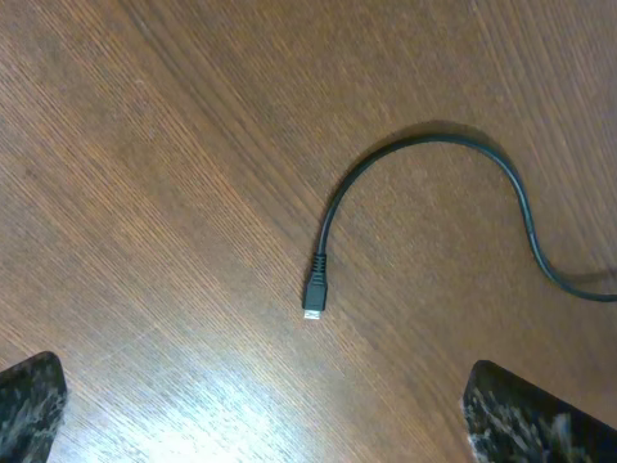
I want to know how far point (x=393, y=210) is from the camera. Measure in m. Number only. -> 0.283
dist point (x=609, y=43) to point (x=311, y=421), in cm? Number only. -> 33.2
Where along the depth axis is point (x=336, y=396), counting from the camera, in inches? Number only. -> 12.3
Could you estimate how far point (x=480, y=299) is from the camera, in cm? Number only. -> 32.2
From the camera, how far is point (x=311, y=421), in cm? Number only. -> 31.4
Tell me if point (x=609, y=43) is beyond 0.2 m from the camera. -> yep
